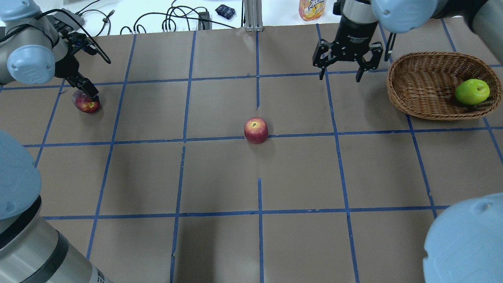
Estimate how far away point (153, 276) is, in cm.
73.2
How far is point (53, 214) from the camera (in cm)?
81.8
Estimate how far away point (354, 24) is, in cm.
54.1
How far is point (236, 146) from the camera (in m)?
0.872
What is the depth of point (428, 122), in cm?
86.8
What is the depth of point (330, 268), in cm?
71.6
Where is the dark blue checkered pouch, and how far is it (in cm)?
(227, 12), 120.9 cm
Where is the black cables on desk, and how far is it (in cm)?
(178, 18), 123.1 cm
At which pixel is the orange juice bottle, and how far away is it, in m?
(308, 10), 1.152 m
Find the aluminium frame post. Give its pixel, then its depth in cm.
(252, 8), 96.9 cm
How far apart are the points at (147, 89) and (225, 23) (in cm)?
47.2
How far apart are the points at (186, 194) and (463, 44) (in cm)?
109.9
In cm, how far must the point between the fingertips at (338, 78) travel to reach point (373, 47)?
11.2
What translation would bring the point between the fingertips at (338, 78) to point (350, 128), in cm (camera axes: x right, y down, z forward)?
9.4, 11.8, 17.9
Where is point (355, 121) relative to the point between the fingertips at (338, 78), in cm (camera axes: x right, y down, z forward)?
11.4, 9.5, 19.4
